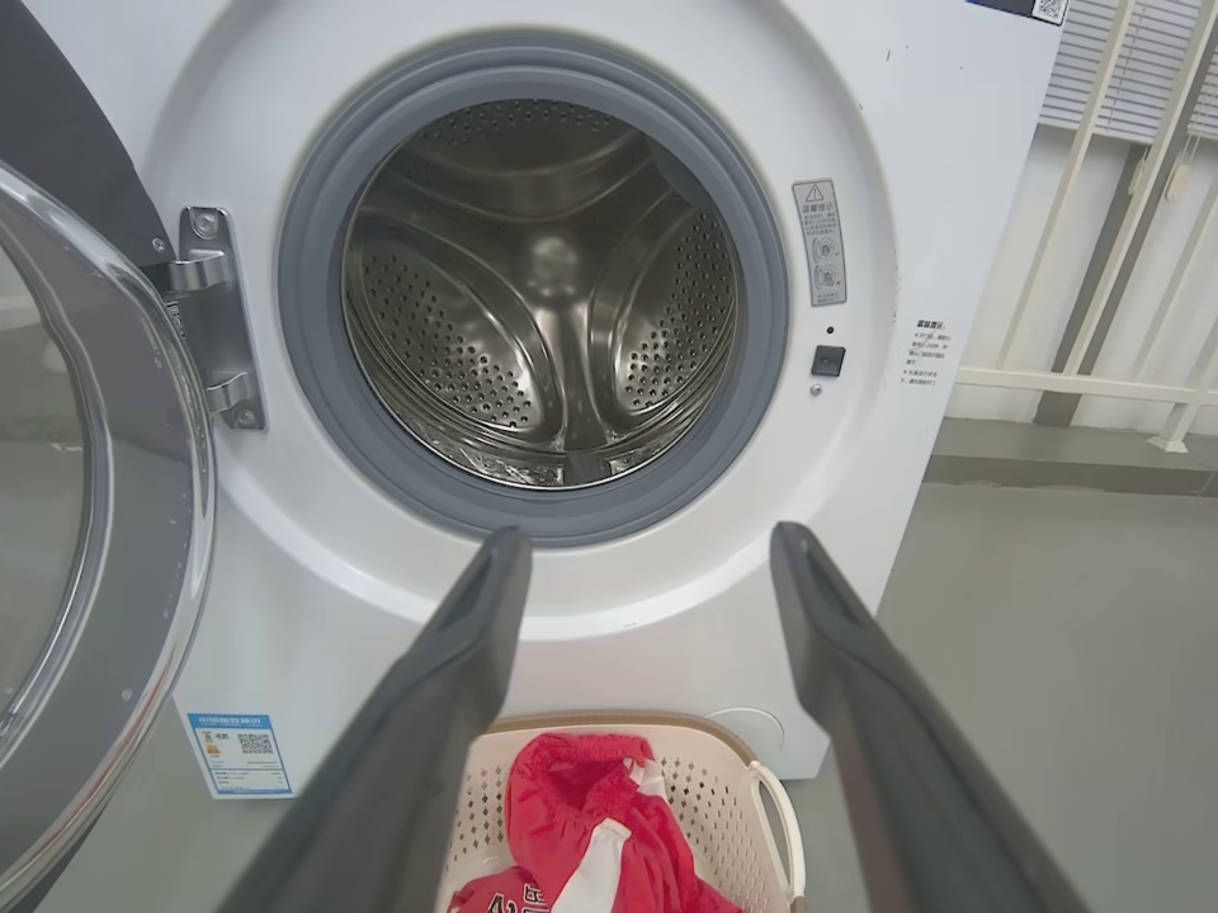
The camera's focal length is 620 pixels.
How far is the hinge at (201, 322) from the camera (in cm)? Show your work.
True size: about 12.3 cm
Edges: (182, 216), (218, 413)
Size in pixels = sqrt((218 - 182)^2 + (413 - 216)^2) = 200 px
Depth = focal length * true size / size in pixels = 620 * 12.3 / 200 = 38.1 cm
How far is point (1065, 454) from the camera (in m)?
1.576
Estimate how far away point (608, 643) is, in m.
0.546
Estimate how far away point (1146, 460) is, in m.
1.581
